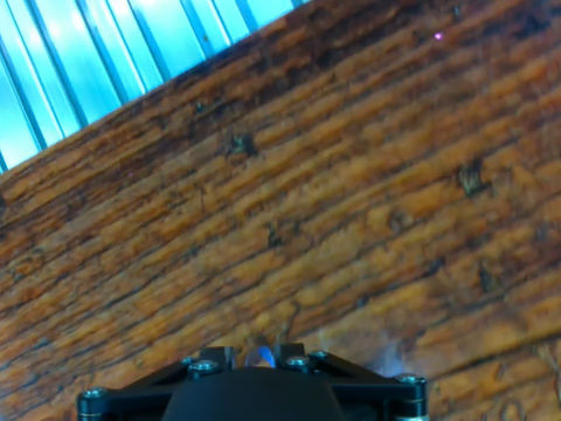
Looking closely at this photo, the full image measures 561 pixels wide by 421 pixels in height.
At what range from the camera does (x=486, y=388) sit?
39.9cm

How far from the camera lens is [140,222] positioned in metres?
0.424

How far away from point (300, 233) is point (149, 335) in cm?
14.7

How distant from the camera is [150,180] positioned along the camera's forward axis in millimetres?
425

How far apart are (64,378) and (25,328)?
0.053 metres

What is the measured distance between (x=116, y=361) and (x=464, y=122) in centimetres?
33.1

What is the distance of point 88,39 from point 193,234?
18.5 cm

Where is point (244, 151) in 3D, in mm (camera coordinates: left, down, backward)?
(28, -47, -419)

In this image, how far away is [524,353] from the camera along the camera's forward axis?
0.398 meters

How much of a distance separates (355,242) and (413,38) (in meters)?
0.162

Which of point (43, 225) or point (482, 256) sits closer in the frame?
point (482, 256)

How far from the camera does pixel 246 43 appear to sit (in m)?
0.423

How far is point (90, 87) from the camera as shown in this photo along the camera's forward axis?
43.3 centimetres

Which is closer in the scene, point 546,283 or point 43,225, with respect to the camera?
point 546,283

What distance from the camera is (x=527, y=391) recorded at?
0.397 meters

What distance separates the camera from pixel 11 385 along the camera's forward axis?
42.9 cm

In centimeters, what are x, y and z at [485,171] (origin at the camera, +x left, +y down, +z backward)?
(-15.3, -2.9, -40.4)

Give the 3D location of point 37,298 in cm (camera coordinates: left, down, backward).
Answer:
(20.1, 7.3, -42.9)

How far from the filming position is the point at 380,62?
41.3 cm

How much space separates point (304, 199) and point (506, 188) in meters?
0.150
